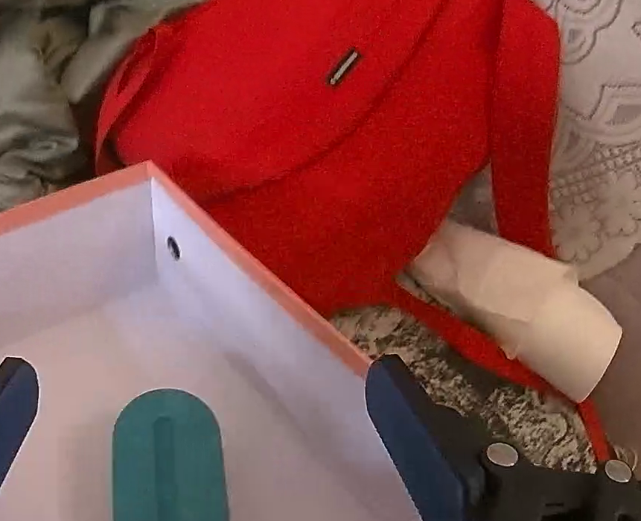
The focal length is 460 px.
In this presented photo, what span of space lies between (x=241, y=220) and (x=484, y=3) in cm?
29.9

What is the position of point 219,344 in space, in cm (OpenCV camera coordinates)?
(-7.4, 6.4, 33.4)

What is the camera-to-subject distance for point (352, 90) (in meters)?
0.351

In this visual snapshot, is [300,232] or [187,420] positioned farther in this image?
[300,232]

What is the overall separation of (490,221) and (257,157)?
25.3 centimetres

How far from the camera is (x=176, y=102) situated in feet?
1.180

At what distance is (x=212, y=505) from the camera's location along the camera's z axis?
0.201 meters

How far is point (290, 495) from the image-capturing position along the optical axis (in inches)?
10.53

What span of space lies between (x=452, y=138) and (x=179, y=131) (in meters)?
0.233

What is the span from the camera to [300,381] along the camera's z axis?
10.54 inches

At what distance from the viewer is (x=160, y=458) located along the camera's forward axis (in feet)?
0.686

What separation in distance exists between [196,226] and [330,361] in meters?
0.127

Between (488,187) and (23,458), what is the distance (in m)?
0.482

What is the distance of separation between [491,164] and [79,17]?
1.409 feet

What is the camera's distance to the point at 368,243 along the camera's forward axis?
39.2 centimetres

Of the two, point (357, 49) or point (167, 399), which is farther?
point (357, 49)

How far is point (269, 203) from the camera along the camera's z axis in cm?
36.9

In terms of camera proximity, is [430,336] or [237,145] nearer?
[237,145]

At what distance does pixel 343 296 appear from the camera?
407 mm

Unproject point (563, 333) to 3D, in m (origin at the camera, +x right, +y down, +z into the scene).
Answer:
(0.217, 0.064, 0.358)

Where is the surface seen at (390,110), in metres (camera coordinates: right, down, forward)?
(0.061, -0.119, 0.359)
